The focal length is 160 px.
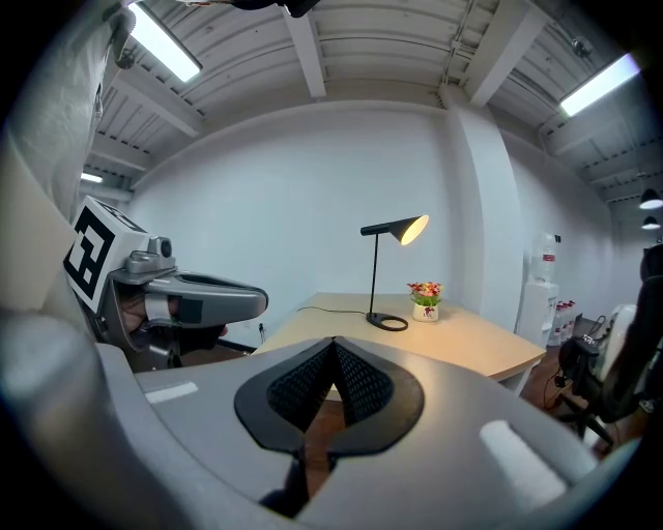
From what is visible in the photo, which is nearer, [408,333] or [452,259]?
[408,333]

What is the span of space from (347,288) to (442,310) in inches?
27.52

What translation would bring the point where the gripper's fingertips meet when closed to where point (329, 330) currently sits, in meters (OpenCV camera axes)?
(-0.006, 0.227, 0.497)

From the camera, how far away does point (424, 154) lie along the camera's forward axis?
1137mm

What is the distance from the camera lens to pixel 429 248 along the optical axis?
3.778 ft

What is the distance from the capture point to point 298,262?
130.0cm

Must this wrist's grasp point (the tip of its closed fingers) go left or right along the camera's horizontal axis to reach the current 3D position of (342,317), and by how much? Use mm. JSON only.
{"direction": "right", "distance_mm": 53}

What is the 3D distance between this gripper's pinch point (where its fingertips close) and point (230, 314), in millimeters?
81

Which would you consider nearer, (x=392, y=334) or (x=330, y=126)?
(x=392, y=334)

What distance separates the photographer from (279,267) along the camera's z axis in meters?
1.326

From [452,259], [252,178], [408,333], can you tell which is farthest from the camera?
[252,178]

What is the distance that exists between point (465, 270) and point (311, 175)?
1574mm

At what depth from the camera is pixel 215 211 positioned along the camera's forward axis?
1.438 metres

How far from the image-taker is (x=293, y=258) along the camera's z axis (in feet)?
4.286

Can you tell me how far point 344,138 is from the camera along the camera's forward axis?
4.073 ft

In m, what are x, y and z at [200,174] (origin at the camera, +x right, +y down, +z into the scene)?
(-1.693, -1.120, 1.485)

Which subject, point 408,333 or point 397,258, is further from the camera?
point 397,258

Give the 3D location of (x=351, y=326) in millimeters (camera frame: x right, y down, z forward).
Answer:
(80, 277, 636)

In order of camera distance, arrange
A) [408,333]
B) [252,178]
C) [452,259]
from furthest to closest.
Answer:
1. [252,178]
2. [452,259]
3. [408,333]

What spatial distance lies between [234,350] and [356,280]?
53.08 inches

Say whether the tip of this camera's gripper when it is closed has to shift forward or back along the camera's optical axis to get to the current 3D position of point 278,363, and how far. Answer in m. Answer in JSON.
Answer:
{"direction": "back", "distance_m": 0.043}

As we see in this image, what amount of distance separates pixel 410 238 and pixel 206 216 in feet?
6.559

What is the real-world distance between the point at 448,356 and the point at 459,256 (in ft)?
3.570

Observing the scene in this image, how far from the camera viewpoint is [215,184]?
144.2cm

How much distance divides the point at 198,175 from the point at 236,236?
1.172m

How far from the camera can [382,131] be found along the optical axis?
1.189 m

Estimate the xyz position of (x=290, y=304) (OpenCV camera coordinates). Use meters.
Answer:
(-0.370, 0.375, 1.312)
